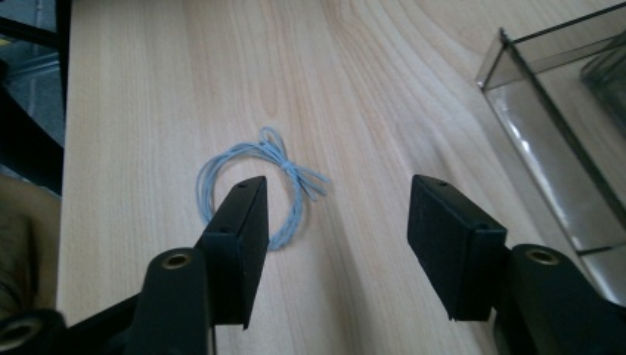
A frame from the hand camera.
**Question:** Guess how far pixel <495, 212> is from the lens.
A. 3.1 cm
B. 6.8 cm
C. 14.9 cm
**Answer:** C

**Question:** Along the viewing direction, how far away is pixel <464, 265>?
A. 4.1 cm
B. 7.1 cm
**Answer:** B

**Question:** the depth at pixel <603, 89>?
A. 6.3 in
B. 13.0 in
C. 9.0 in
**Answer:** A

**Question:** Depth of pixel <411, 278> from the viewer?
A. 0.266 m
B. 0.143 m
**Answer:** B

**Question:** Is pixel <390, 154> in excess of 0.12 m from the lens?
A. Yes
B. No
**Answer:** A

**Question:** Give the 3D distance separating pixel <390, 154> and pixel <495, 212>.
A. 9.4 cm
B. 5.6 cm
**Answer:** B

